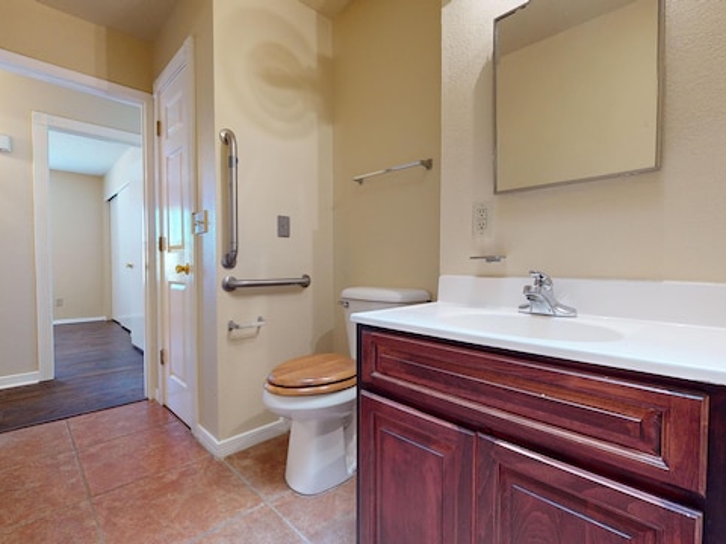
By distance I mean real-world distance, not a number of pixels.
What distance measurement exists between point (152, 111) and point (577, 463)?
8.88ft

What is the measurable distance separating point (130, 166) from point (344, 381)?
13.4 ft

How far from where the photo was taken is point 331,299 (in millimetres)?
2100

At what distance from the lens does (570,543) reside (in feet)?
2.13

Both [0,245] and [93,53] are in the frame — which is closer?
[93,53]

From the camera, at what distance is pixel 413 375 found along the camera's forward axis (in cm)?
88

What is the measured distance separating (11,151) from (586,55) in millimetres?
3563

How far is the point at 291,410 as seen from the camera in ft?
4.42

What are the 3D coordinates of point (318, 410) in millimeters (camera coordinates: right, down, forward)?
(-171, 519, 1354)

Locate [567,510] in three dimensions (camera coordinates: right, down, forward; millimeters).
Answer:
(358, 418, 652)

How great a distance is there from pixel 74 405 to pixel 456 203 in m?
2.59

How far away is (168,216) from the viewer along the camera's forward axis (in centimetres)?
215

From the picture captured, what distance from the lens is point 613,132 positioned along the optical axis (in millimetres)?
1012

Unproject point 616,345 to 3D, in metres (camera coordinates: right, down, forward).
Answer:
(0.46, 0.13, 0.69)

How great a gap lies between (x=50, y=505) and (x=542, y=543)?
1686 millimetres

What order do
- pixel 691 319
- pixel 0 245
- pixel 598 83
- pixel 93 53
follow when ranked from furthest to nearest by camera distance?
pixel 0 245 → pixel 93 53 → pixel 598 83 → pixel 691 319

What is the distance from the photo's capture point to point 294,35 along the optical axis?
189 centimetres

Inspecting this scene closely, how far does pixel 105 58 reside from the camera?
2059 millimetres

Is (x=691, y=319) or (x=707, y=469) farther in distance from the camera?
(x=691, y=319)

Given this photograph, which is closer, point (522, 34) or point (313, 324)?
point (522, 34)

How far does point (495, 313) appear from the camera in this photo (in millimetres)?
1127

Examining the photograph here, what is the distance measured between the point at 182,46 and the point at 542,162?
72.9 inches

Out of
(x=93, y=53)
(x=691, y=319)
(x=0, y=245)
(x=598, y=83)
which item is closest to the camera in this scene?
(x=691, y=319)
